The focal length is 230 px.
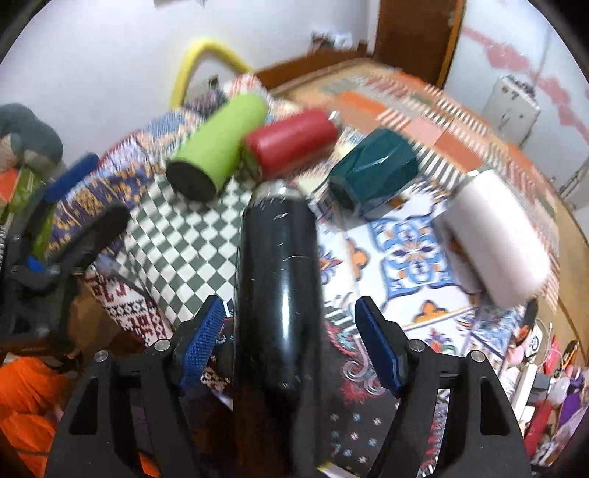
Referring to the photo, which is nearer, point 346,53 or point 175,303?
point 175,303

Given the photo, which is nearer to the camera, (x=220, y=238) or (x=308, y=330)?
(x=308, y=330)

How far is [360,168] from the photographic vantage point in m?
0.178

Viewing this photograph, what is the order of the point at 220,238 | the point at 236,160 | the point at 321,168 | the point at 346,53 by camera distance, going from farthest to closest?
the point at 346,53 > the point at 321,168 > the point at 236,160 > the point at 220,238

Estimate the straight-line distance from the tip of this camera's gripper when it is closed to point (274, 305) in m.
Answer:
0.016

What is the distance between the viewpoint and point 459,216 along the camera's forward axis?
7.10 inches

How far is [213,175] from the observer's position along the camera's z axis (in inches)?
7.86

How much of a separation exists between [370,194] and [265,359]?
0.148m

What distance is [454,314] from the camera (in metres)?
0.166

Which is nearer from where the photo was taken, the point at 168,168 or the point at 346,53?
the point at 168,168

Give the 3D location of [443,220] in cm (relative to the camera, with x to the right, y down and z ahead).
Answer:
(17.7, -2.7, 21.5)

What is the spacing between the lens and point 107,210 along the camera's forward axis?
68 mm

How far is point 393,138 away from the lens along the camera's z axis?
18.0 centimetres

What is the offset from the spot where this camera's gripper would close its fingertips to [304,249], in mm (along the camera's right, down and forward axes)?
(9, -33, 10)

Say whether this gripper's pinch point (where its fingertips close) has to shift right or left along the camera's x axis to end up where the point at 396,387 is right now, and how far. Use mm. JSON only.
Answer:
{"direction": "right", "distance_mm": 35}

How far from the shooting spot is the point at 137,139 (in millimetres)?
400

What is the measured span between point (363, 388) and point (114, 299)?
408 mm

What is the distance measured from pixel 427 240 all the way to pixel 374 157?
4.03 inches

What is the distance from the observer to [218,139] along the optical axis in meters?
0.206

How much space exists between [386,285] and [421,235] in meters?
0.072

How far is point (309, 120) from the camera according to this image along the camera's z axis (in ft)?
0.707

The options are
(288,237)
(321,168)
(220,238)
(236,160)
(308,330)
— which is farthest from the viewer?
(321,168)

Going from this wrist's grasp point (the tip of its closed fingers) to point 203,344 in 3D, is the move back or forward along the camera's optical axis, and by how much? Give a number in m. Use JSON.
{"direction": "back", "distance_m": 0.046}

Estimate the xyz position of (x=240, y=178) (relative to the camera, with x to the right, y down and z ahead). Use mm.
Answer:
(-53, -76, 249)

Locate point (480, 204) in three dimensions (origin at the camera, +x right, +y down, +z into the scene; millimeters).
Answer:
(177, -37, 150)

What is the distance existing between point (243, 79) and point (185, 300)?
27.79 inches

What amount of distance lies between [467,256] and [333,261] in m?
0.156
